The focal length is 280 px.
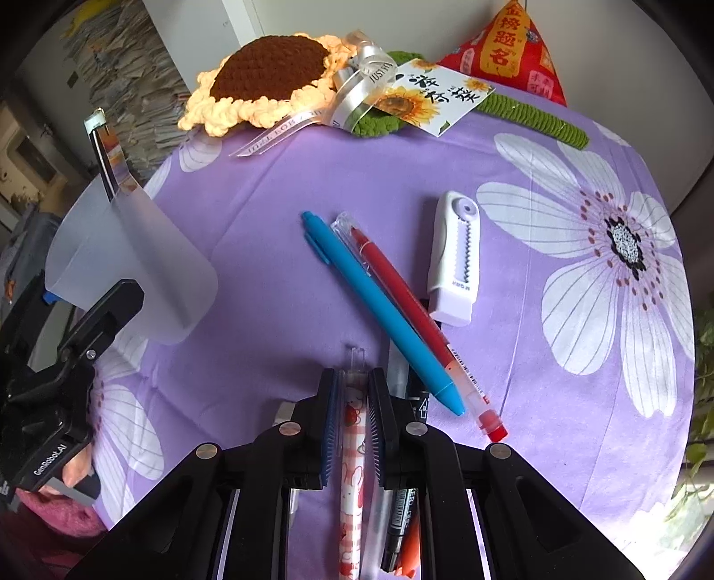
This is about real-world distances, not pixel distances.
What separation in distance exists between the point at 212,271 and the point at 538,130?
0.31 meters

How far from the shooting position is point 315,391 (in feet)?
0.43

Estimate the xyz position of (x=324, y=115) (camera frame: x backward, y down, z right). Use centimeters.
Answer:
(-19.0, -15.8, -2.5)

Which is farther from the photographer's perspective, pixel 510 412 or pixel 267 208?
pixel 267 208

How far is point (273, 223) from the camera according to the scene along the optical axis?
6.85 inches

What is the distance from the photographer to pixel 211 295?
0.516ft

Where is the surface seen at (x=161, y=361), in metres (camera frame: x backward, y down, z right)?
(-0.148, 0.037, -0.129)

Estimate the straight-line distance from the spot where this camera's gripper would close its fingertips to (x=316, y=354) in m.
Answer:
0.03

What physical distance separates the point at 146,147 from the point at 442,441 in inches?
59.41

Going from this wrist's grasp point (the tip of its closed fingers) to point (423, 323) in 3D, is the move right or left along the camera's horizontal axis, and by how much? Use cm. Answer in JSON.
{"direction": "right", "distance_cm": 2.9}

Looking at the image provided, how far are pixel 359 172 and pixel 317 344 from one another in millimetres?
124

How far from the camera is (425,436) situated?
75mm

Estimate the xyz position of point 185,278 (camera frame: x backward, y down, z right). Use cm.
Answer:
(-13.6, -1.5, -9.7)

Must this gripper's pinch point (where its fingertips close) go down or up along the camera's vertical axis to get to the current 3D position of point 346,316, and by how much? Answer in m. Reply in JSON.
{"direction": "up", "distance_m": 0.030}

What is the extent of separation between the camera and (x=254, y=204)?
0.606 feet

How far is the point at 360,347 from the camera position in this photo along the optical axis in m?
0.14

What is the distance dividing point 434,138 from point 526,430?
0.21 meters

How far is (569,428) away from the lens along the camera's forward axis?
0.337 ft

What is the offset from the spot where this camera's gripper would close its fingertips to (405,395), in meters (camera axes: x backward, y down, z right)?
(0.011, 0.004, 0.022)

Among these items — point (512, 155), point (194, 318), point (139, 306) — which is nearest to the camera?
point (139, 306)

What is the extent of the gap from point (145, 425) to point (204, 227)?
154 mm

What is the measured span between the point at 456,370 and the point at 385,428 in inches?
1.69

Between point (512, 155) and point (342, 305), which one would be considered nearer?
point (342, 305)

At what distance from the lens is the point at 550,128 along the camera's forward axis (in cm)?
17.1

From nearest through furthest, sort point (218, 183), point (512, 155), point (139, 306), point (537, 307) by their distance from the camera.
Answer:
point (139, 306)
point (537, 307)
point (512, 155)
point (218, 183)

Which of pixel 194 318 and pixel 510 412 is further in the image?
pixel 194 318

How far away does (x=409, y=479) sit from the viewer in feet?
0.22
